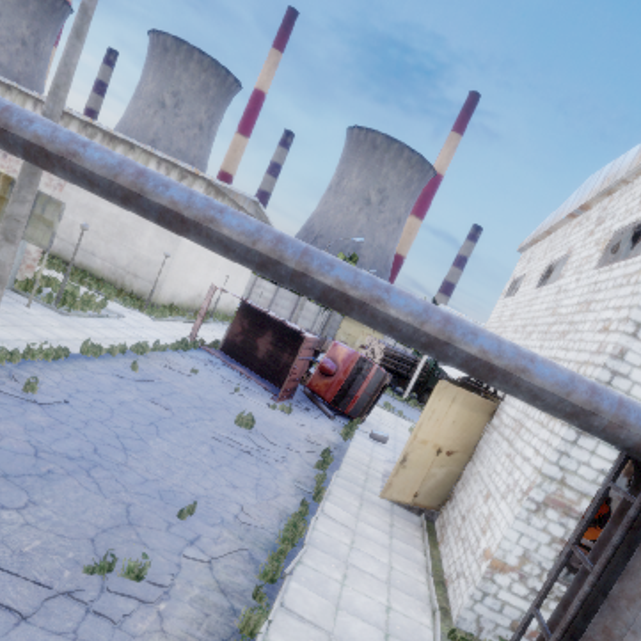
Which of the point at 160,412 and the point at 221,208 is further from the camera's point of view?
the point at 160,412

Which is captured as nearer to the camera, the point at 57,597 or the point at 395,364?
the point at 57,597

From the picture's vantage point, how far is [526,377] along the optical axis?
21.5 ft

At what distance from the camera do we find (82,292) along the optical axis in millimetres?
29044

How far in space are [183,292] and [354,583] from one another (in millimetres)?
29269

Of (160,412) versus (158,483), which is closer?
(158,483)

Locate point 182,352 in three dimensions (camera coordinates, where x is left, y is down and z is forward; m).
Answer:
(6.14, 1.57, 25.42)

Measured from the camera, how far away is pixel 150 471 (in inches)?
467

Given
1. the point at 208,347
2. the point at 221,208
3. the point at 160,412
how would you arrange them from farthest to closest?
the point at 208,347 → the point at 160,412 → the point at 221,208

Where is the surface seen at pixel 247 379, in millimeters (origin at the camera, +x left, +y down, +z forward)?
(3332, 2824, 26008)

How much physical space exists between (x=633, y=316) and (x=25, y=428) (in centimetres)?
1194

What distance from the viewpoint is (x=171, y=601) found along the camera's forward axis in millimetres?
7769

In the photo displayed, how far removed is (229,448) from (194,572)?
692cm

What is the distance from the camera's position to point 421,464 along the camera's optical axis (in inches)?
641

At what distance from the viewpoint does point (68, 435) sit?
11831 mm

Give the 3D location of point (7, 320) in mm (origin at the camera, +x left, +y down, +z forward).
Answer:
(9833, 133, 18298)

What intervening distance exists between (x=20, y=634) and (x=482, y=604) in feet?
28.1

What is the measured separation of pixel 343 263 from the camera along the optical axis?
702cm

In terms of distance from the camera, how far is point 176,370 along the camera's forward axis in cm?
2188

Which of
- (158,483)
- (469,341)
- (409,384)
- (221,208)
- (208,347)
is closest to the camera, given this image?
(469,341)

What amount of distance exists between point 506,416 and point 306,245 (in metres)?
10.6

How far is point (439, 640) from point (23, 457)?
8363mm

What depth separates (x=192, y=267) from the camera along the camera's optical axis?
3735cm
